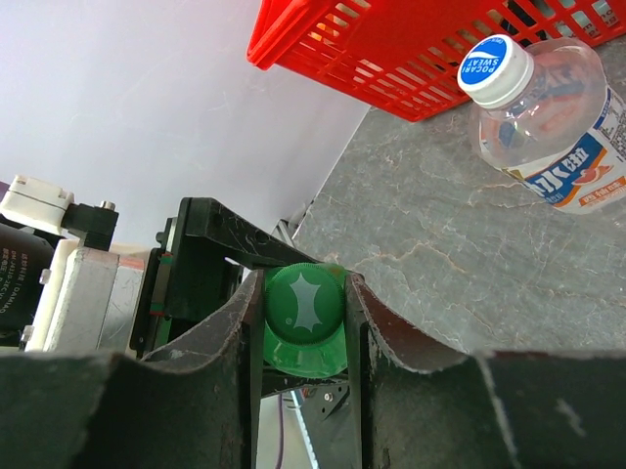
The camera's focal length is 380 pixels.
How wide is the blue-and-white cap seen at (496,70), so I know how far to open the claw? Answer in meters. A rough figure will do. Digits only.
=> 0.03
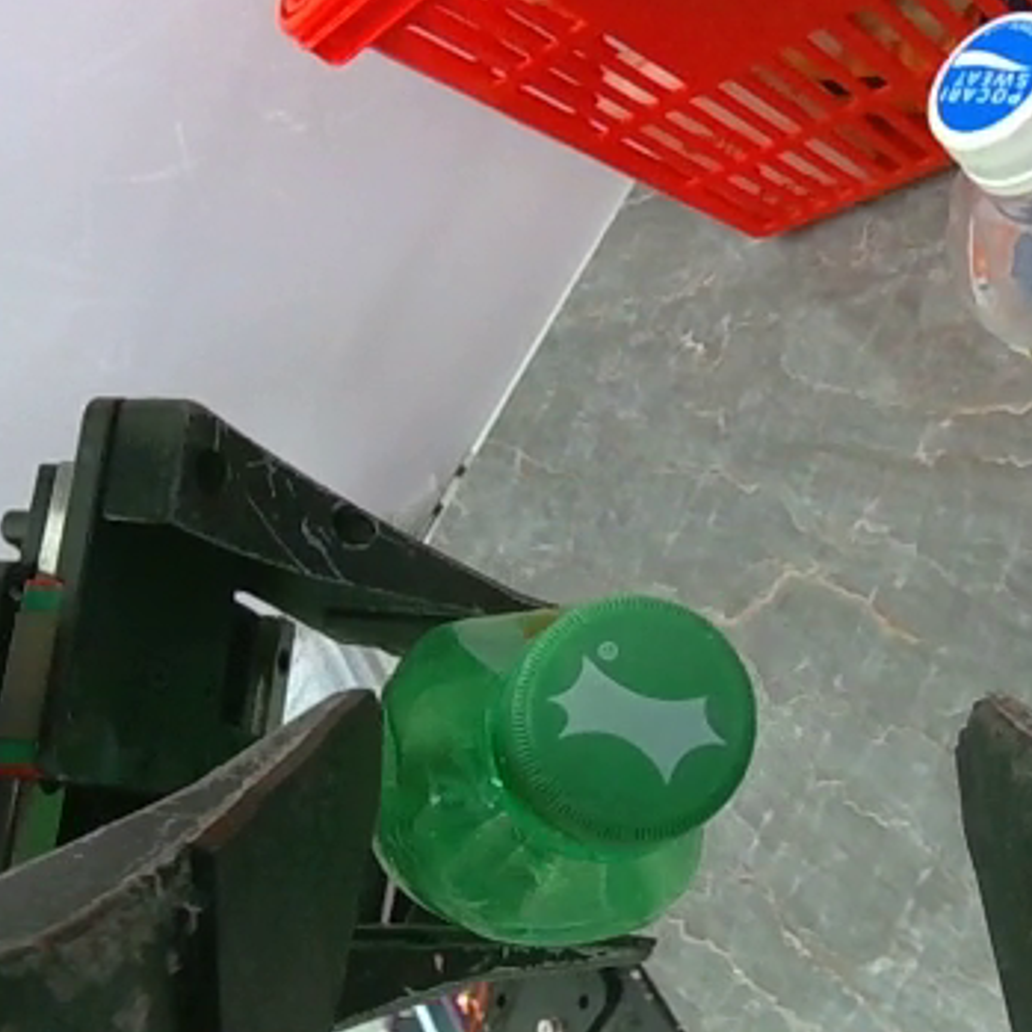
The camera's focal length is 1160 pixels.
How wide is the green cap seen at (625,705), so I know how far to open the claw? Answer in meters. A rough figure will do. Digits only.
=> 0.03
